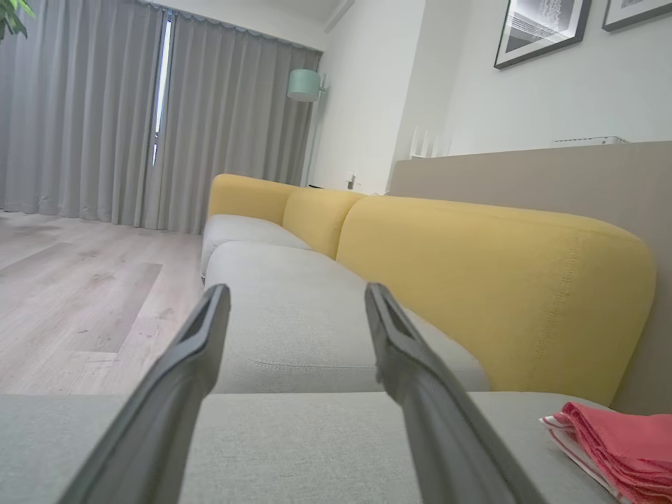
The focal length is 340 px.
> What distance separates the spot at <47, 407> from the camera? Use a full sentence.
By my estimate, the spot at <47, 407> is 30cm from the camera.
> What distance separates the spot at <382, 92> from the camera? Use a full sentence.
By my estimate, the spot at <382, 92> is 218cm from the camera.
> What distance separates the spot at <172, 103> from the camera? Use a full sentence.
By my estimate, the spot at <172, 103> is 313cm from the camera.
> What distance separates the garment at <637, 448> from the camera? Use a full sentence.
By my estimate, the garment at <637, 448> is 35cm from the camera.
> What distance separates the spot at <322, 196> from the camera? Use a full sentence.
By my estimate, the spot at <322, 196> is 204cm from the camera.
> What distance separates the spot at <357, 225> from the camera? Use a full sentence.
By my estimate, the spot at <357, 225> is 157cm from the camera.
